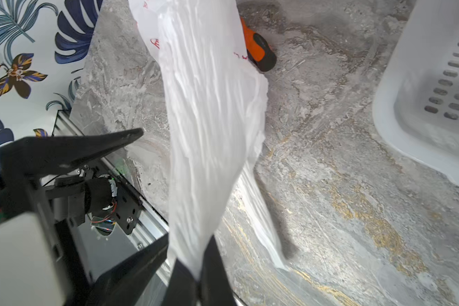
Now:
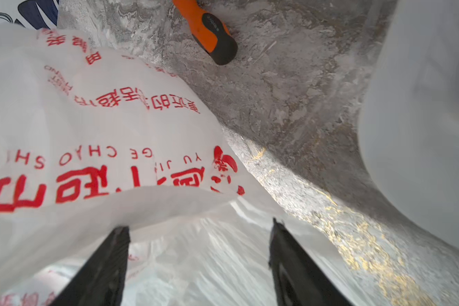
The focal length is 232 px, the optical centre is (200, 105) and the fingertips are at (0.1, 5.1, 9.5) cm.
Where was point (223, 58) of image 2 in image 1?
[266, 67]
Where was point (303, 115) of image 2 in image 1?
[321, 112]
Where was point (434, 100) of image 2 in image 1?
[406, 106]
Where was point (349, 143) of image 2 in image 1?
[351, 132]
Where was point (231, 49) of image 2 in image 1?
[272, 60]
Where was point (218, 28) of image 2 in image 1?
[264, 44]
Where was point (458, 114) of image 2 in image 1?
[419, 114]
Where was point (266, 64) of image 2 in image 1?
[296, 75]
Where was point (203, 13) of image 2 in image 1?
[254, 33]
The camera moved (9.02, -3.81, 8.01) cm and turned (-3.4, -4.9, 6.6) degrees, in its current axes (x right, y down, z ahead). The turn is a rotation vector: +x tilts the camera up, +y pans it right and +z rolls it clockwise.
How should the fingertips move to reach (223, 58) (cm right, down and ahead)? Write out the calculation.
In image 1: (266, 67)
Lens distortion: small
Without the rotation = (266, 67) rotated by (3.4, 4.9, -6.6) degrees = (283, 43)
Shift in x = 283 - 223 = 60 px
Pixels from centre = 283 - 200 = 83 px
Depth = (focal length * move right - pixels from centre * move ahead) / shift = (232 * 9.02 - 83 * 8.01) / 60 = (2092.64 - 664.83) / 60 = 1427.81 / 60 = 23.8 cm
Right of the camera: about 2.3 cm
Down from the camera: about -4.5 cm
From the fingertips = (right, down, depth) - fingertips = (2.3, -4.5, 23.8) - (0.1, 5.1, 9.5) = (2.2, -9.6, 14.3) cm
Would the fingertips close on that exact spot? no
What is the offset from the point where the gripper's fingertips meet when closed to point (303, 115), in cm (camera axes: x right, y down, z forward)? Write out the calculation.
In image 1: (321, 112)
Lens distortion: small
Without the rotation = (321, 112) rotated by (3.4, 4.9, -6.6) degrees = (347, 82)
Shift in x = 347 - 303 = 44 px
Pixels from centre = 347 - 200 = 147 px
Depth = (focal length * move right - pixels from centre * move ahead) / shift = (232 * 9.02 - 147 * 8.01) / 44 = (2092.64 - 1177.47) / 44 = 915.17 / 44 = 20.8 cm
Right of the camera = (x - centre x) * depth / focal length = (303 - 200) * 20.8 / 232 = 9.2 cm
Down from the camera = (y - centre y) * depth / focal length = (115 - 105) * 20.8 / 232 = 0.9 cm
From the fingertips = (right, down, depth) - fingertips = (9.2, 0.9, 20.8) - (0.1, 5.1, 9.5) = (9.1, -4.2, 11.3) cm
Would the fingertips close on that exact spot? no
